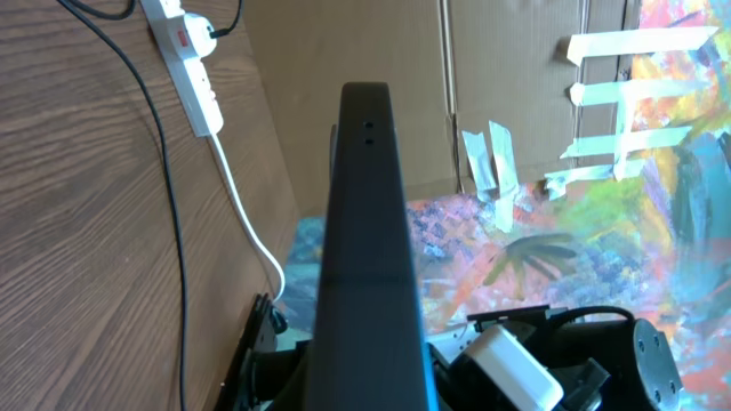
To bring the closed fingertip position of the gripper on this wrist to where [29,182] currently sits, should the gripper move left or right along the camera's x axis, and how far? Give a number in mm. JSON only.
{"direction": "left", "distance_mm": 243}

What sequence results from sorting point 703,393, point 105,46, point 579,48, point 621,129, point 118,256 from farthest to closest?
point 703,393 → point 621,129 → point 579,48 → point 105,46 → point 118,256

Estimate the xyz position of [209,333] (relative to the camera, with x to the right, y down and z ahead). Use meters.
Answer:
(-0.199, 0.162, 0.468)

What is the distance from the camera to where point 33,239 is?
0.858 feet

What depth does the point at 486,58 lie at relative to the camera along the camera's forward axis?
33.51 inches

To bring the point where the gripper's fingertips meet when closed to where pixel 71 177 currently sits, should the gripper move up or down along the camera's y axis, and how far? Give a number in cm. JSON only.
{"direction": "up", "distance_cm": 5.7}

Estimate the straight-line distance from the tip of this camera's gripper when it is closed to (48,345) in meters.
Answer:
0.29

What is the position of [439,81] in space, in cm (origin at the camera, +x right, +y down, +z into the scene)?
(17.1, -29.3, 87.2)

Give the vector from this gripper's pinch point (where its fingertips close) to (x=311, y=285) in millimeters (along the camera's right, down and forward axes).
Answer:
(-169, 212, 1047)

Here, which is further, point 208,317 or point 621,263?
point 621,263

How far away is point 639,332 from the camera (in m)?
0.22

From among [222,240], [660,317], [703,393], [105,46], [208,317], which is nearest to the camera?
[105,46]

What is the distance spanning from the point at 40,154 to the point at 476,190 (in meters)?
0.91

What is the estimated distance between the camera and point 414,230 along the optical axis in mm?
1062

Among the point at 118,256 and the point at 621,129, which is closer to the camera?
the point at 118,256

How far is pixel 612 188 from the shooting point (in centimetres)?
101.4

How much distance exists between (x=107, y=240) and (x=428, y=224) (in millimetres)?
834

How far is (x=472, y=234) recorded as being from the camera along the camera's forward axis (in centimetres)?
107.4

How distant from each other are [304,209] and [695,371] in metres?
1.54

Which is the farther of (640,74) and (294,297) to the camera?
(294,297)

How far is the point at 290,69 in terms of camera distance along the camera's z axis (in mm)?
859

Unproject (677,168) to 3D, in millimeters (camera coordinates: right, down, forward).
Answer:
(840, -102, 991)

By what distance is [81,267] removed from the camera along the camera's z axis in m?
0.30

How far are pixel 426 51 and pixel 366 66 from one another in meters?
0.14

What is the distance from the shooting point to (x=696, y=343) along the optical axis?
4.228 ft

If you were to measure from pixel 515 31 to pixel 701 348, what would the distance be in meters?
1.32

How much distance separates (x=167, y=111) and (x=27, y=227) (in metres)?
0.24
